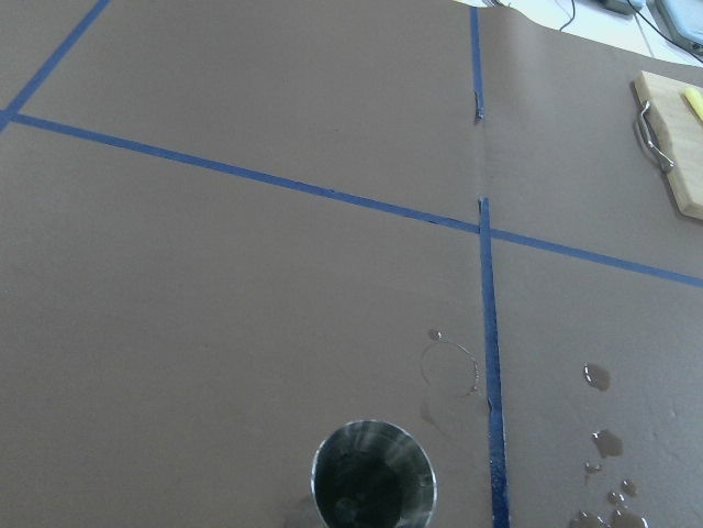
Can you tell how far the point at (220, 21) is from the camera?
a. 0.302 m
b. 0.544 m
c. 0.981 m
b
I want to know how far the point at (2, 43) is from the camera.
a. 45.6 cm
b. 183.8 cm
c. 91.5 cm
a
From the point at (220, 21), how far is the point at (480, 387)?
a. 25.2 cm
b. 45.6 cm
b
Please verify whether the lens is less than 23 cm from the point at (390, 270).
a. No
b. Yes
a
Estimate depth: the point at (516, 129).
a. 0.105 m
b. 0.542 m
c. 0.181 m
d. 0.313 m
b
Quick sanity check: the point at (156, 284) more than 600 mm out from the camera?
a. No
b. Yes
a
